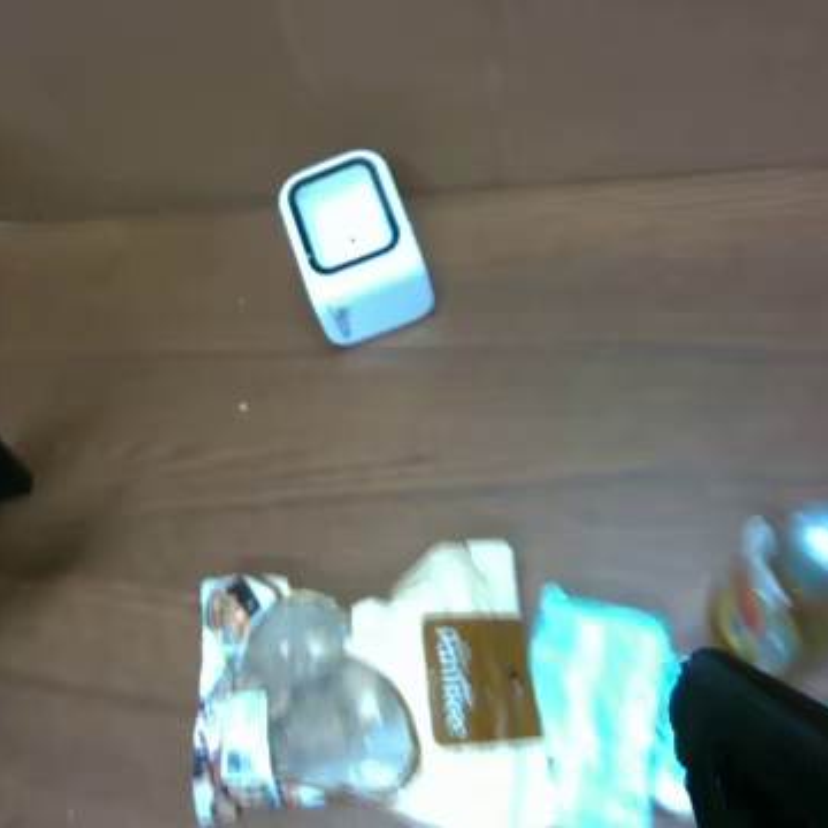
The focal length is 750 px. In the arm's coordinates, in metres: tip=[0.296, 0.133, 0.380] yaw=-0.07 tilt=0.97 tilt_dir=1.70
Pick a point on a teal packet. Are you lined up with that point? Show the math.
Teal packet: at (603, 658)
Going straight down, the gripper lands at: (509, 791)
Error right in the image: about 0.060 m
Error up in the image: about 0.065 m
Image right, in the arm's axes = (cos(yaw), sin(yaw)) = (cos(-0.07), sin(-0.07)) = (0.998, -0.070)
Image up, in the arm's axes = (-sin(yaw), cos(yaw)) = (0.070, 0.998)
Move = error right * image right + error up * image up = 0.060 * (0.998, -0.070) + 0.065 * (0.070, 0.998) = (0.064, 0.061) m
Goal = tip + move = (0.296, 0.133) + (0.064, 0.061) = (0.360, 0.194) m
Distance to move = sqrt(0.064^2 + 0.061^2) = 0.088 m
Lined up (within 0.02 m)? 0.088 >= 0.02, so no
